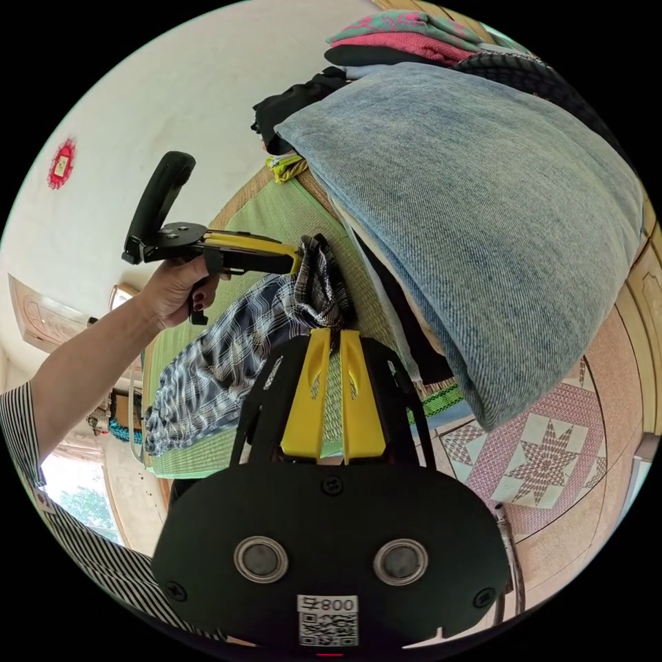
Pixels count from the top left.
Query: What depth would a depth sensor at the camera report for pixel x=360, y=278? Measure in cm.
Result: Approx. 23.6 cm.
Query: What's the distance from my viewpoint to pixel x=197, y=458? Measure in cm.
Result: Approx. 30.3 cm.
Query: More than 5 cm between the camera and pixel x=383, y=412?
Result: Yes.
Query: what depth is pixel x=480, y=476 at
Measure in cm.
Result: Approx. 51.3 cm.
